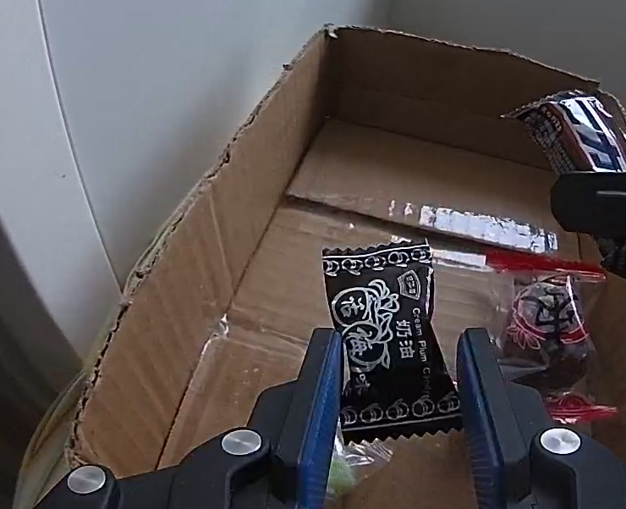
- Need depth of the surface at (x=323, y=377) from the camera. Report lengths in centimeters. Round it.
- Roughly 10 centimeters.
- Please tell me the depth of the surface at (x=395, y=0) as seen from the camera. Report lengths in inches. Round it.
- Roughly 26 inches.
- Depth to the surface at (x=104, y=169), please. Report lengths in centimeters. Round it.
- Roughly 18 centimeters.
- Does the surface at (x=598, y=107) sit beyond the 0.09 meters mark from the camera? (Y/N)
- Y.
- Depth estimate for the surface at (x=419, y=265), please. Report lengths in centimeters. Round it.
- Roughly 13 centimeters.
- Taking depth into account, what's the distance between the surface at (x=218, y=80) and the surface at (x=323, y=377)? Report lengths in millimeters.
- Roughly 187 millimeters.
